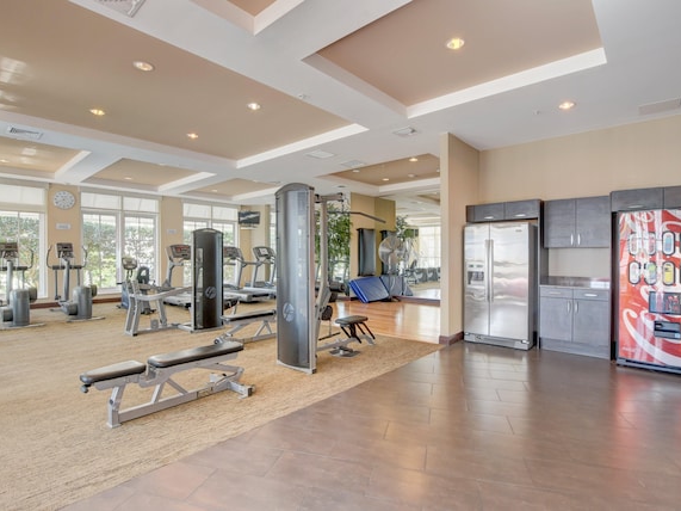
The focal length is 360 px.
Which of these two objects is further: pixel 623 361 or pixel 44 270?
pixel 44 270

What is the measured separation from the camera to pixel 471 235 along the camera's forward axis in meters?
5.46

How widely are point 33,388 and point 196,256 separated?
3.01 m

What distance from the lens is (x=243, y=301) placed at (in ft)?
32.2

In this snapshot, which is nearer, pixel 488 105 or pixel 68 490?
pixel 68 490

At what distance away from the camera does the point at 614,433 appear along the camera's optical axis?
270 centimetres

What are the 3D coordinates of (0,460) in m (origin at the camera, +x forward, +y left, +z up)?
(2.34, 2.21, -1.33)

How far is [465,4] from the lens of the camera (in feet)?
9.17

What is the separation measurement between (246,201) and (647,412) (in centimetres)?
1189

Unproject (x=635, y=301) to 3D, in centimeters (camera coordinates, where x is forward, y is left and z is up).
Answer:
(431, -354, -55)

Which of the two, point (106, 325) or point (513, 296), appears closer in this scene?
point (513, 296)

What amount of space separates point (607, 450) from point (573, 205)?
3534 millimetres

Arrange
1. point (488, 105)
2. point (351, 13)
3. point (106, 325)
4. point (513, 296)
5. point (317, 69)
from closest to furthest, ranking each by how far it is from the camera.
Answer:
point (351, 13) < point (317, 69) < point (488, 105) < point (513, 296) < point (106, 325)

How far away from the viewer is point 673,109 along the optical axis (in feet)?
14.1

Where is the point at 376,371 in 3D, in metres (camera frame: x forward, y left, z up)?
(4.15, -0.41, -1.35)

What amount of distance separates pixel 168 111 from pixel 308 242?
301 cm

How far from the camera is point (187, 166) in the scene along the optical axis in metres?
7.65

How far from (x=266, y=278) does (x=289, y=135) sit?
7897 mm

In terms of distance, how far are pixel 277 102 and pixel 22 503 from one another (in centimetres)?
446

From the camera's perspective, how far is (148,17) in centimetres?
274

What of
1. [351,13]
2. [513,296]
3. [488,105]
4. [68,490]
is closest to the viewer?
[68,490]

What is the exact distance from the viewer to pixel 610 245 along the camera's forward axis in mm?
4709

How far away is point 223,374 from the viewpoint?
3.78 m
